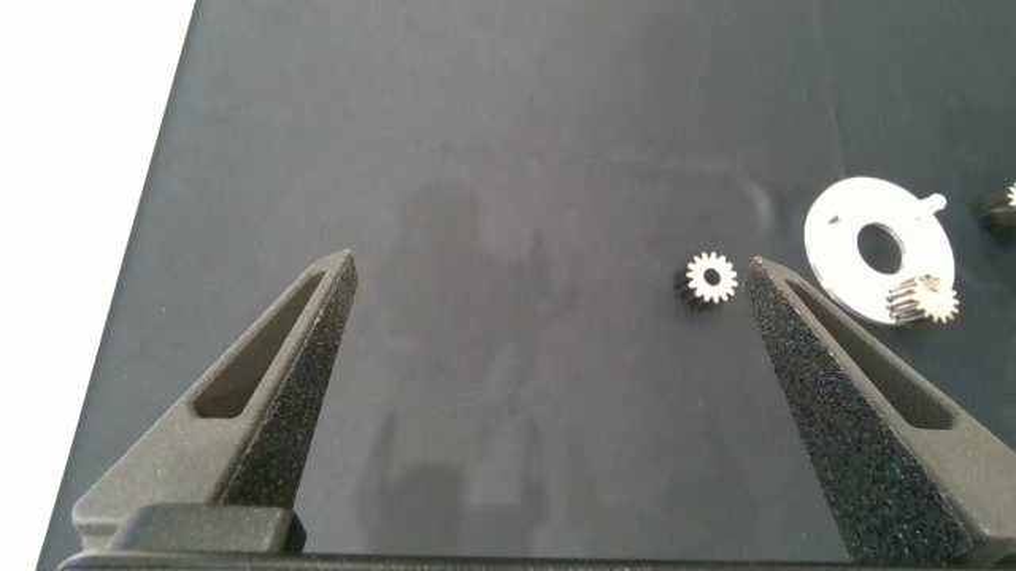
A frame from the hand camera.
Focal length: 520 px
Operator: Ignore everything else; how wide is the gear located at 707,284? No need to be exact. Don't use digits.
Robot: Five centimetres
